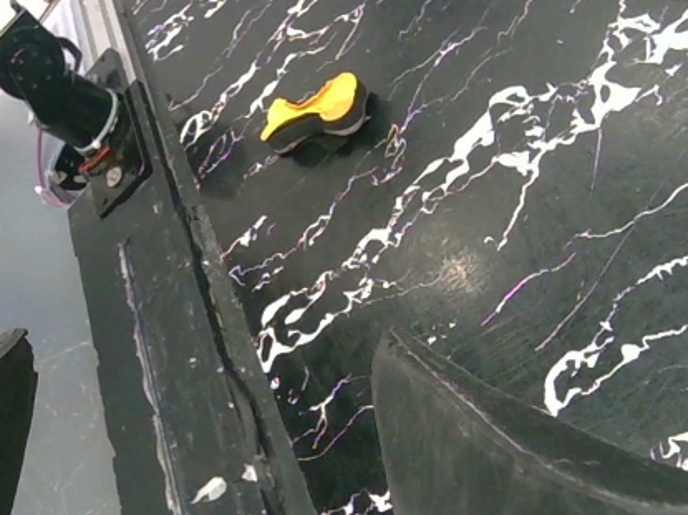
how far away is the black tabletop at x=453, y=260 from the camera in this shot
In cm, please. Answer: 38.9
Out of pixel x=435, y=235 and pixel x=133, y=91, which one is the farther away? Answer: pixel x=133, y=91
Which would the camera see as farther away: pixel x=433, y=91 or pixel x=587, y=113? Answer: pixel x=433, y=91
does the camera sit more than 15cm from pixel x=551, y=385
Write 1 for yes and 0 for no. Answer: 1
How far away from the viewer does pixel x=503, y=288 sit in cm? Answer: 36.8
